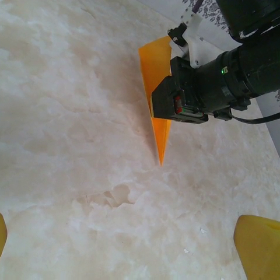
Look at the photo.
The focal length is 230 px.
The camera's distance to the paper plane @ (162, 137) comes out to 0.341 m.
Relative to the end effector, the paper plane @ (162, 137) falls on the right.
